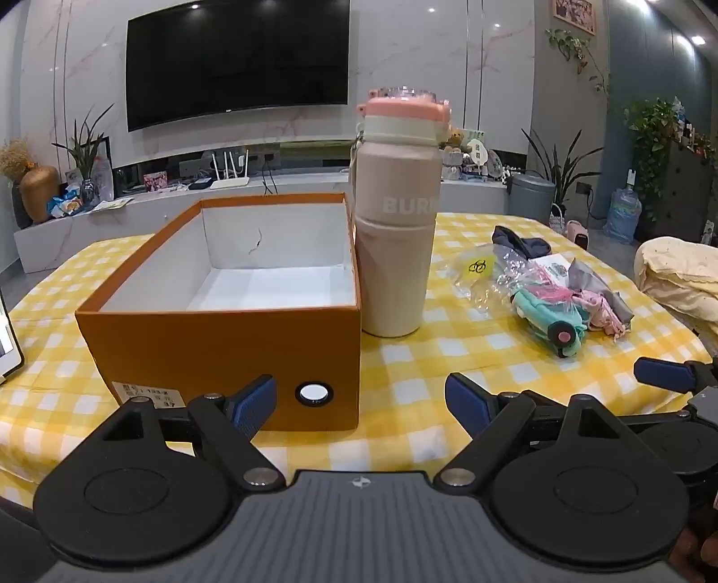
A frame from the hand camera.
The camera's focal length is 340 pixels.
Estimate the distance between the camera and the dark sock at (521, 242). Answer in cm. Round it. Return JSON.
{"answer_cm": 49}
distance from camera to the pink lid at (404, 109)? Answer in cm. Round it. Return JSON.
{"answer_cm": 24}
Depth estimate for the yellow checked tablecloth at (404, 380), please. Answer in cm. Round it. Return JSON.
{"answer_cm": 30}
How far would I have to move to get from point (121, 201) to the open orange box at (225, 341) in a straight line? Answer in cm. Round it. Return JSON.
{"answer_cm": 187}
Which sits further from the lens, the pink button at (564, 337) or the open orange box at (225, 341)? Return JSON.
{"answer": "pink button"}
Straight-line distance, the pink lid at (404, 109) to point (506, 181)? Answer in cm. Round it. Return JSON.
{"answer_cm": 165}
